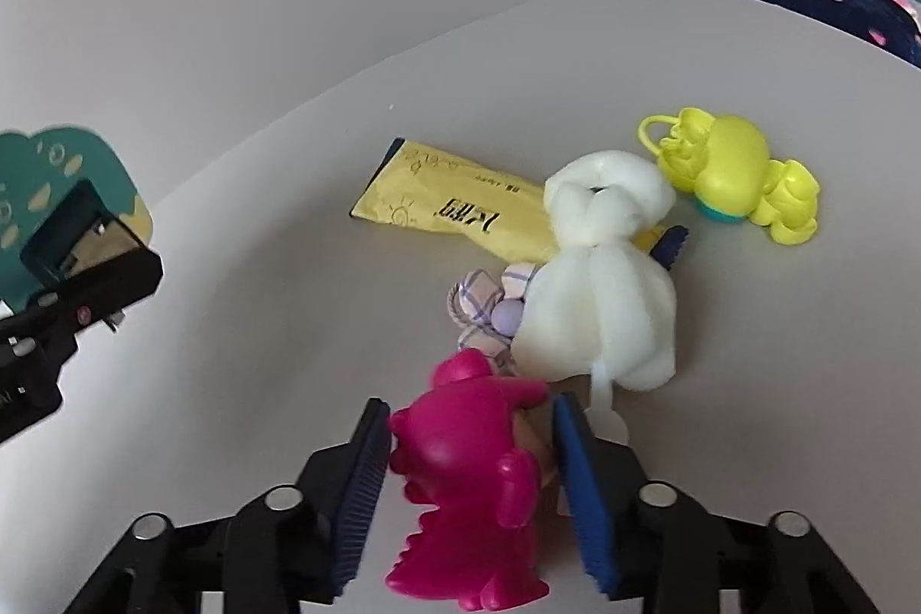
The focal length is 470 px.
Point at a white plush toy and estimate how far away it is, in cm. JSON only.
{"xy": [603, 303], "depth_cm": 11.5}
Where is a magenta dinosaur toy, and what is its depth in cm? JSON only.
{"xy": [472, 553], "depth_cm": 9.3}
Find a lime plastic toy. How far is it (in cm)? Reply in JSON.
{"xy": [717, 159], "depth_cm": 15.0}
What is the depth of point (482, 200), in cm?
17.7
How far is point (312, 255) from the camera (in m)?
0.21
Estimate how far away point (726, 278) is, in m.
0.15
